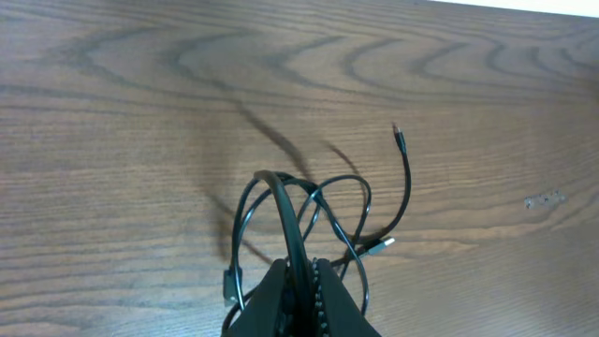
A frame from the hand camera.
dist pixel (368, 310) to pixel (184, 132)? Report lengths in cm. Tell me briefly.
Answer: Close to 27.9 cm.
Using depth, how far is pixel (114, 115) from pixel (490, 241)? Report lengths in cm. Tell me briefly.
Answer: ~47.5 cm
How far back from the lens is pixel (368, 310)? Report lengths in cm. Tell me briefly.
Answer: About 34.3 cm.
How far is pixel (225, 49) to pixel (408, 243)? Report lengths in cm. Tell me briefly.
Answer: Estimated: 31.2 cm.
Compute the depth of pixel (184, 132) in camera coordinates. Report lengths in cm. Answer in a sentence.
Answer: It's 31.1 cm away.
